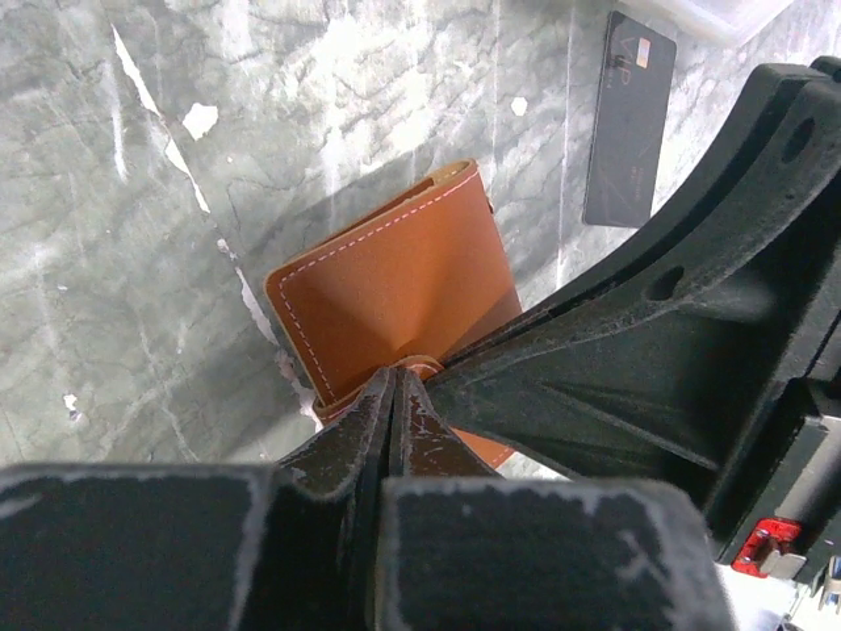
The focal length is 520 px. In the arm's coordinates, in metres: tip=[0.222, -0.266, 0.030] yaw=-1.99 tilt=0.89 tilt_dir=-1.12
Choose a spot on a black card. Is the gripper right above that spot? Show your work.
Black card: at (637, 69)
Where the gripper would land: (423, 383)
Error right in the picture ≈ 0.136 m
Error up in the picture ≈ 0.107 m
Picture right, in the arm's axes = (cos(yaw), sin(yaw)) = (cos(-1.99), sin(-1.99)) = (-0.407, -0.913)
Picture up, in the arm's axes = (-sin(yaw), cos(yaw)) = (0.913, -0.407)
Move = error right · picture right + error up · picture up = 0.136 · (-0.407, -0.913) + 0.107 · (0.913, -0.407) = (0.042, -0.168) m
Goal = tip + move = (0.222, -0.266) + (0.042, -0.168) = (0.264, -0.434) m
Length of the move = √(0.042² + (-0.168)²) = 0.173 m
Lined up (within 0.02 m)? 0.173 ≥ 0.02, so no
